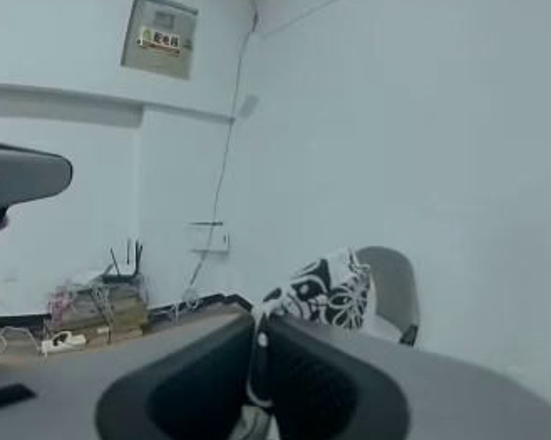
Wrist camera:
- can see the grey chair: Yep
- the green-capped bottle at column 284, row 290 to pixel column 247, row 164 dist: Not visible
